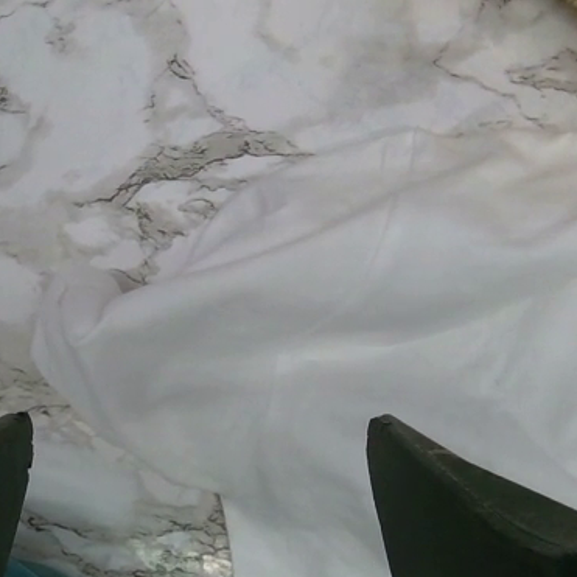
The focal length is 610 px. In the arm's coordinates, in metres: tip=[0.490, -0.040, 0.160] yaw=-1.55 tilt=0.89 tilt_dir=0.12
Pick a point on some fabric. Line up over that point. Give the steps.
Fabric: at (493, 290)
Where the gripper would land: (243, 396)
Offset right in the picture ≈ 0.103 m
Offset up in the picture ≈ 0.043 m
Picture right, in the arm's axes = (cos(yaw), sin(yaw)) = (cos(-1.55), sin(-1.55)) = (0.021, -1.000)
Picture up, in the arm's axes = (-sin(yaw), cos(yaw)) = (1.000, 0.021)
Move = offset right * picture right + offset up * picture up = 0.103 * (0.021, -1.000) + 0.043 * (1.000, 0.021) = (0.045, -0.102) m
Target = tip + move = (0.490, -0.040) + (0.045, -0.102) = (0.535, -0.142) m
Length of the move = sqrt(0.045^2 + (-0.102)^2) = 0.111 m
Lined up before moving (within 0.02 m)? 0.111 >= 0.02, so no
